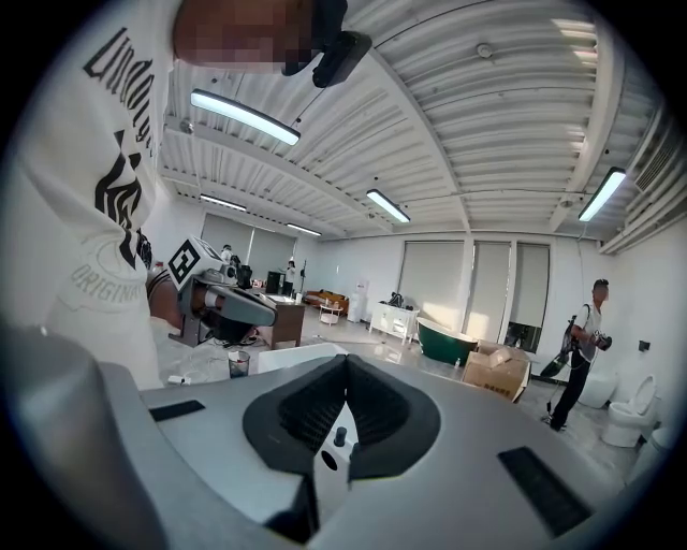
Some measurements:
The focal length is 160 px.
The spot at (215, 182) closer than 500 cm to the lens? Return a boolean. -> true
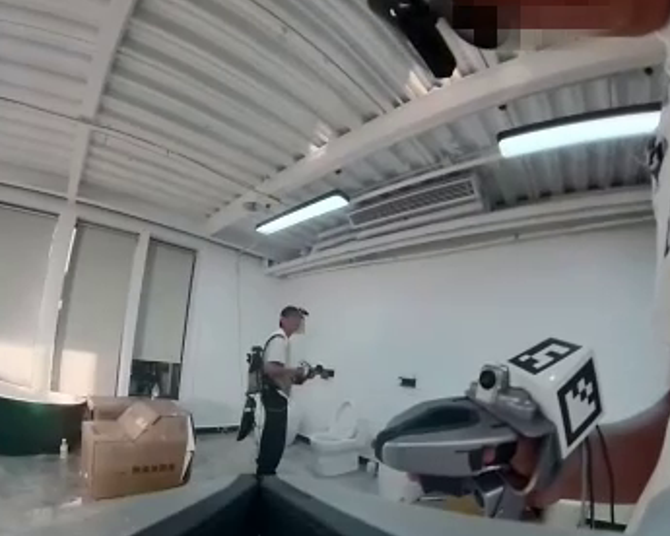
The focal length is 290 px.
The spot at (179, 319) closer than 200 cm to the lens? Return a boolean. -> false
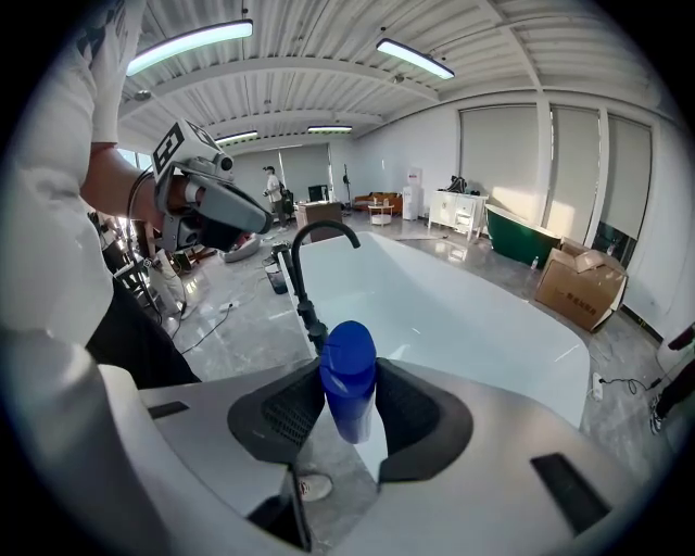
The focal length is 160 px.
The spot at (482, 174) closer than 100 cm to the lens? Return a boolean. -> false
